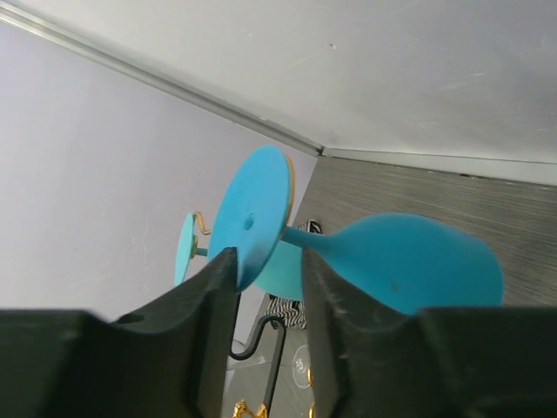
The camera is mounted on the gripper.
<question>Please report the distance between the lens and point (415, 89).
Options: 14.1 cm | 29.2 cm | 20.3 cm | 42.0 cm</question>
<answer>29.2 cm</answer>
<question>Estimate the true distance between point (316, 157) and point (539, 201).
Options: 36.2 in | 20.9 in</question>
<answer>20.9 in</answer>
